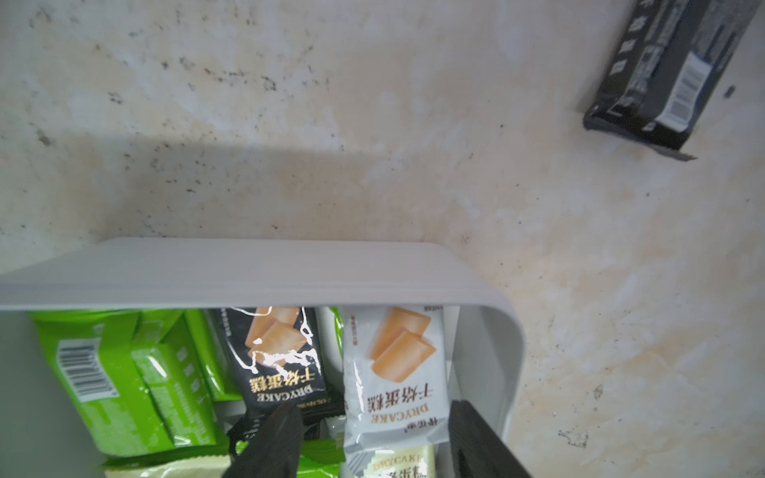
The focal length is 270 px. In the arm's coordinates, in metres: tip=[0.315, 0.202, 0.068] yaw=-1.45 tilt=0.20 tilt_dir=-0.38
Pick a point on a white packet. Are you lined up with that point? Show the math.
White packet: pixel (394, 359)
Going straight down, the gripper lands at: (374, 362)
Offset right in the picture ≈ 0.009 m
Offset up in the picture ≈ 0.000 m
Picture right, in the arm's axes = (cos(yaw), sin(yaw)) = (cos(-1.45), sin(-1.45)) = (0.121, -0.993)
Picture up, in the arm's axes = (-sin(yaw), cos(yaw)) = (0.993, 0.121)
Move = offset right * picture right + offset up * picture up = 0.009 * (0.121, -0.993) + 0.000 * (0.993, 0.121) = (0.001, -0.009) m
New position = tip + move = (0.315, 0.202) + (0.001, -0.009) = (0.316, 0.193) m
Length of the move = sqrt(0.001^2 + (-0.009)^2) = 0.009 m
Lined up (within 0.02 m)? 0.009 < 0.02, so yes
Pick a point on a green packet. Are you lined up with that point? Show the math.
Green packet: pixel (213, 359)
Going straight down, the gripper lands at: (374, 362)
Offset right in the picture ≈ -0.073 m
Offset up in the picture ≈ -0.007 m
Picture right, in the arm's axes = (cos(yaw), sin(yaw)) = (cos(-1.45), sin(-1.45)) = (0.121, -0.993)
Picture up, in the arm's axes = (-sin(yaw), cos(yaw)) = (0.993, 0.121)
Move = offset right * picture right + offset up * picture up = -0.073 * (0.121, -0.993) + (-0.007) * (0.993, 0.121) = (-0.016, 0.072) m
New position = tip + move = (0.315, 0.202) + (-0.016, 0.072) = (0.299, 0.274) m
Length of the move = sqrt((-0.016)^2 + 0.072^2) = 0.074 m
Lined up (within 0.02 m)? 0.074 >= 0.02, so no
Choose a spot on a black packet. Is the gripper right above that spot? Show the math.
Black packet: pixel (681, 37)
Going straight down, the gripper lands at: (374, 362)
Offset right in the picture ≈ 0.126 m
Offset up in the picture ≈ 0.122 m
Picture right, in the arm's axes = (cos(yaw), sin(yaw)) = (cos(-1.45), sin(-1.45)) = (0.121, -0.993)
Picture up, in the arm's axes = (-sin(yaw), cos(yaw)) = (0.993, 0.121)
Move = offset right * picture right + offset up * picture up = 0.126 * (0.121, -0.993) + 0.122 * (0.993, 0.121) = (0.136, -0.110) m
New position = tip + move = (0.315, 0.202) + (0.136, -0.110) = (0.451, 0.092) m
Length of the move = sqrt(0.136^2 + (-0.110)^2) = 0.175 m
Lined up (within 0.02 m)? 0.175 >= 0.02, so no
